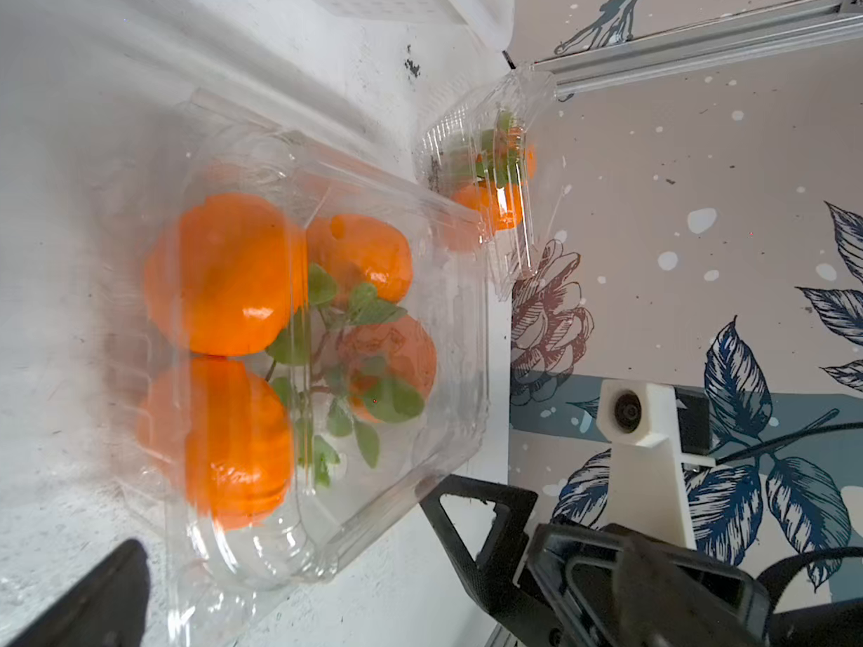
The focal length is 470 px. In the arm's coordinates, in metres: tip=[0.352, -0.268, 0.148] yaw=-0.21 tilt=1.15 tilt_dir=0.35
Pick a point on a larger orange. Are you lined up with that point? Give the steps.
Larger orange: pixel (221, 292)
Spot straight below the gripper: (32, 461)
Error right in the image ≈ 0.027 m
Error up in the image ≈ 0.053 m
Image right, in the arm's axes = (cos(yaw), sin(yaw)) = (cos(-0.21), sin(-0.21)) = (0.978, -0.208)
Image up, in the arm's axes = (-sin(yaw), cos(yaw)) = (0.208, 0.978)
Move = error right · image right + error up · image up = 0.027 · (0.978, -0.208) + 0.053 · (0.208, 0.978) = (0.037, 0.046) m
Goal = tip + move = (0.352, -0.268) + (0.037, 0.046) = (0.389, -0.222) m
Length of the move = √(0.037² + 0.046²) = 0.059 m
Lined up (within 0.02 m)? 0.059 ≥ 0.02, so no
